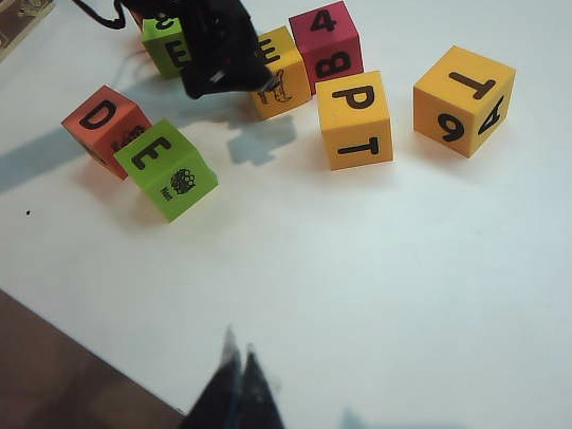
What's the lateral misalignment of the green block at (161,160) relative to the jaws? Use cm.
Left 9.2 centimetres.
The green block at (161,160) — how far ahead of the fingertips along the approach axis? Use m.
Around 0.254 metres.
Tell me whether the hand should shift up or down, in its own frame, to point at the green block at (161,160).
Down.
